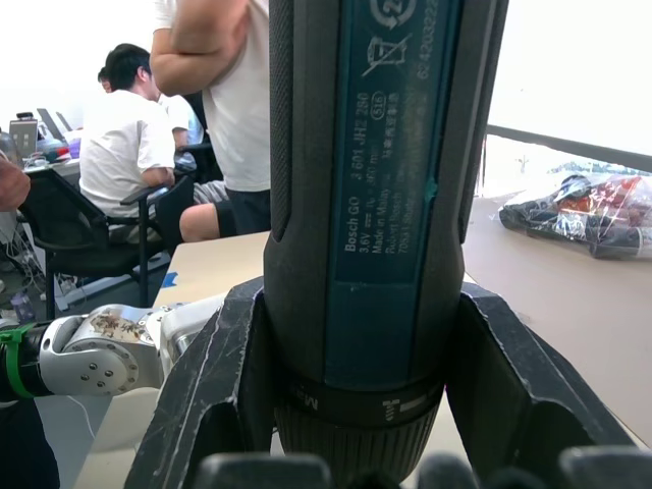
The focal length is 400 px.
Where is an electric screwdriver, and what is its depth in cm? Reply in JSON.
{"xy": [381, 91], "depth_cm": 5.5}
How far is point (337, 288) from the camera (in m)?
0.063
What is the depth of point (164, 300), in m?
0.525
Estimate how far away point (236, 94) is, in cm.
91.0
